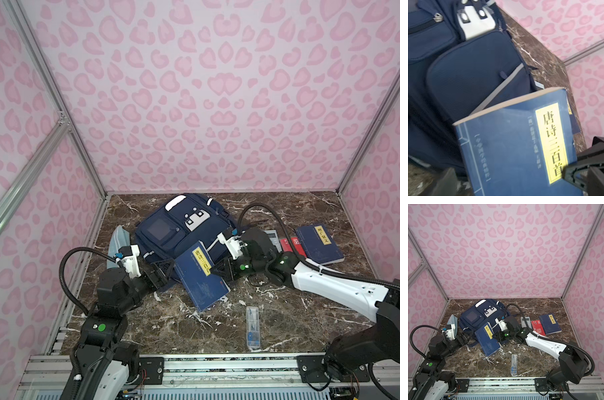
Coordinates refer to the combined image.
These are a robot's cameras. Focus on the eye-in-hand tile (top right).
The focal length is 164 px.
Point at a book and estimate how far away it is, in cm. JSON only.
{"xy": [520, 165], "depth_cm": 18.9}
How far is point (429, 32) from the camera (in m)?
0.26
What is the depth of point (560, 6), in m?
0.67
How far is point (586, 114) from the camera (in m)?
0.88
